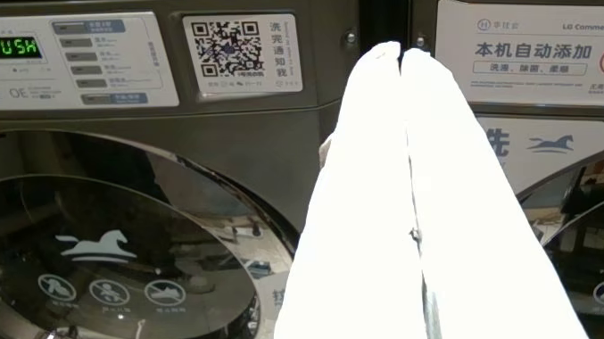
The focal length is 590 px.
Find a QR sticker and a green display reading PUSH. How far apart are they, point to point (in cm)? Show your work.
QR sticker: at (244, 45), depth ≈ 54.9 cm
Green display reading PUSH: at (18, 47), depth ≈ 54.8 cm
Gap across the image ≈ 21.0 cm
Depth gap = 54.9 - 54.8 = 0.1 cm
Distance = √(gap across the image² + depth gap²) = √(21.0² + 0.1²) = 21.0 cm
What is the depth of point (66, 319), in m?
0.88
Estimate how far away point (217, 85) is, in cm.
57.8
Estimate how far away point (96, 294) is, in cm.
83.1
